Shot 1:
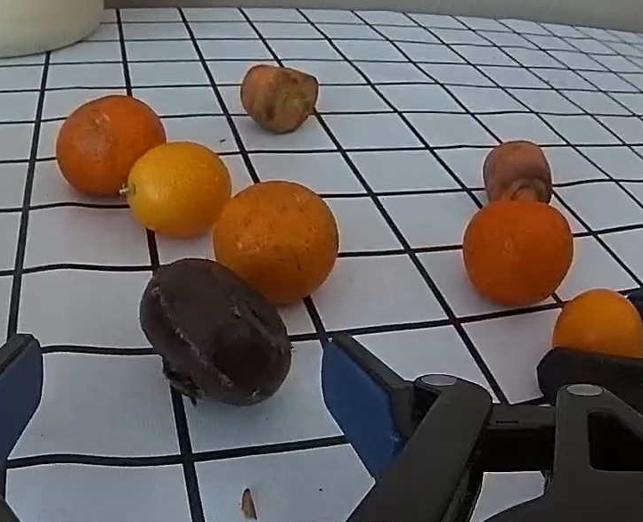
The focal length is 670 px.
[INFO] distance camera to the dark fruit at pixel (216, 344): 15.8 centimeters
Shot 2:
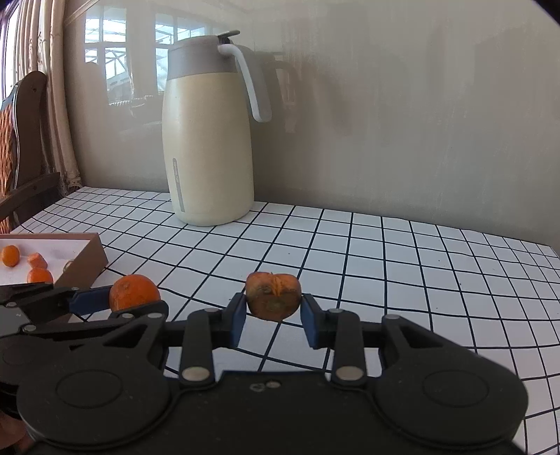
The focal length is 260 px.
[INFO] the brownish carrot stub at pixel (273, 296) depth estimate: 13.8 centimeters
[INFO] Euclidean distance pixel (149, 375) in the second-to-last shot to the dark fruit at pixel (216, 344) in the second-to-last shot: 3.5 centimeters
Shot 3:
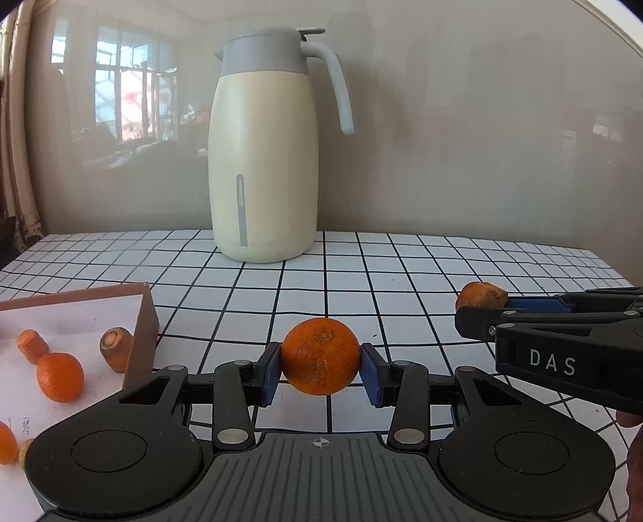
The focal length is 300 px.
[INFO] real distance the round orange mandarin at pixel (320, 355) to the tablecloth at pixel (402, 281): 21.3 centimeters
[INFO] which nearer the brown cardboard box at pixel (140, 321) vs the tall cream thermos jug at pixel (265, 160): The brown cardboard box
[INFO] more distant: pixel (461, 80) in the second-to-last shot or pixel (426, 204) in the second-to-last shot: Pixel (426, 204) in the second-to-last shot
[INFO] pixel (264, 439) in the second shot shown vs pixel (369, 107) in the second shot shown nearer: Pixel (264, 439) in the second shot shown
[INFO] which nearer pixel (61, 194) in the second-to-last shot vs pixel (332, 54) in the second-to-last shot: Pixel (332, 54) in the second-to-last shot
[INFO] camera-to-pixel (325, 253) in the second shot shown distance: 31.1 centimeters
